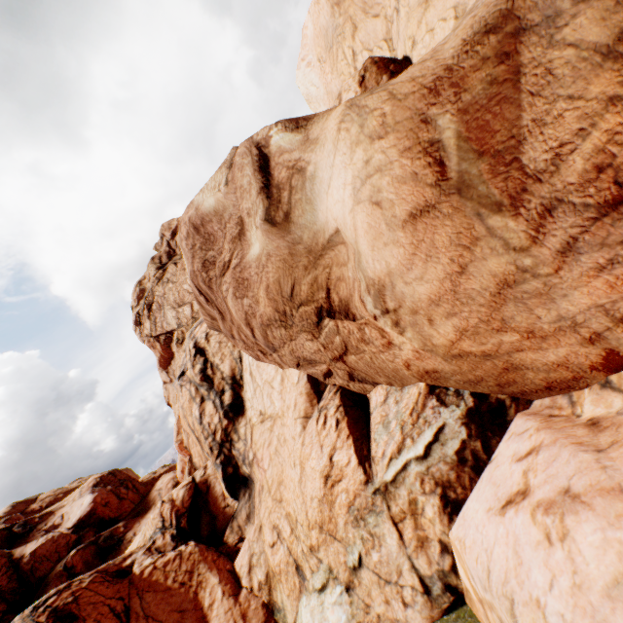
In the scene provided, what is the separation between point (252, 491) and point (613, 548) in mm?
12547

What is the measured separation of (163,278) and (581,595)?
36277 millimetres

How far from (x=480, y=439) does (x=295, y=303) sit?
5559 mm

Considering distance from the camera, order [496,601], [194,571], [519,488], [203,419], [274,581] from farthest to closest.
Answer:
[203,419], [194,571], [274,581], [519,488], [496,601]

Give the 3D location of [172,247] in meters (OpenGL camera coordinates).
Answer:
(-16.84, 7.74, -37.81)

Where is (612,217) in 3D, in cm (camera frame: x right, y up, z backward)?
(413, 129, -427)

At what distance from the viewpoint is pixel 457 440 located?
6781 mm

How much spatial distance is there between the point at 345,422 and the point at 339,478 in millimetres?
1404

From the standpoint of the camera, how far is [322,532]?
8.23 metres

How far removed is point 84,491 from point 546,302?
66347mm

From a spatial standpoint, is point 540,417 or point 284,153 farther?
point 284,153

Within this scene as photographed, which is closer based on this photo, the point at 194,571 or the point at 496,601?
the point at 496,601

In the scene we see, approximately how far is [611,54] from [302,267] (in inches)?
265

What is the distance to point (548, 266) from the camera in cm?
485

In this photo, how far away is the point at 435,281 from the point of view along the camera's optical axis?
588 centimetres

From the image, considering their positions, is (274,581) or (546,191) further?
(274,581)

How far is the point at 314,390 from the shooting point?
1043cm

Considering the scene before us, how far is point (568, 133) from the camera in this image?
4.69 metres

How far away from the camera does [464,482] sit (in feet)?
21.2

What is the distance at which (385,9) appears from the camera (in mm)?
10625

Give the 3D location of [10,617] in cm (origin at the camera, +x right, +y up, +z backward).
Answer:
(-3255, -3308, -3366)

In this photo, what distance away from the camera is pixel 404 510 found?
268 inches

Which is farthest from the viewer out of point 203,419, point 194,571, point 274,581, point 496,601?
point 203,419
